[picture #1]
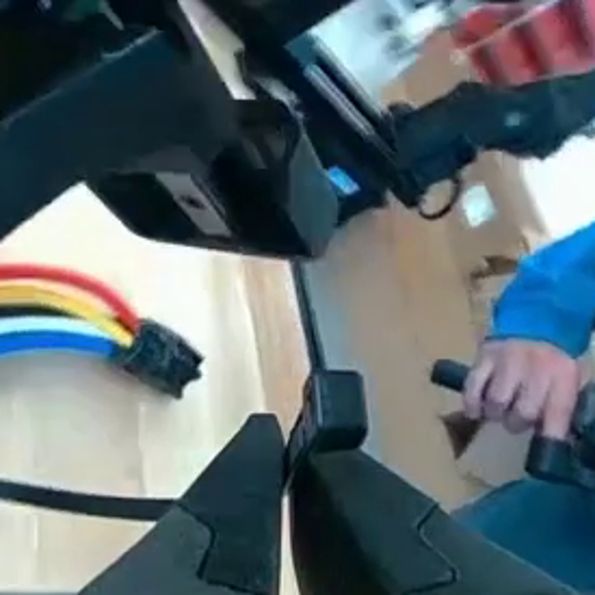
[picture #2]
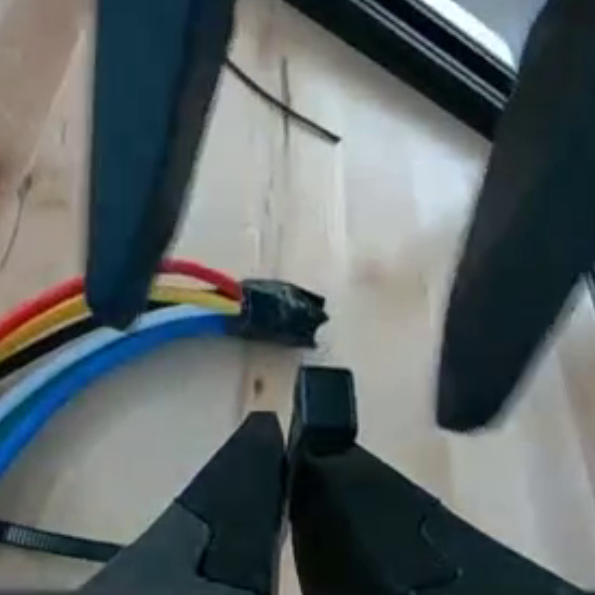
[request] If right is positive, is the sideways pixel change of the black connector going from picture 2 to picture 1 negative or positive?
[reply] Negative.
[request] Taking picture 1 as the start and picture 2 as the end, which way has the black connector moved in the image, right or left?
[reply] Right.
